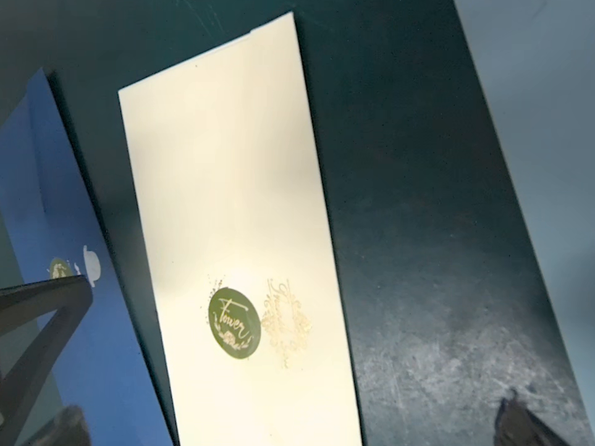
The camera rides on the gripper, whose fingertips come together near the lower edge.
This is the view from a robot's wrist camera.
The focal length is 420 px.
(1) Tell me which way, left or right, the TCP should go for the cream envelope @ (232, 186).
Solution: The cream envelope @ (232, 186)? left.
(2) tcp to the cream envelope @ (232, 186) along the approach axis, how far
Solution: 3.9 in ahead.
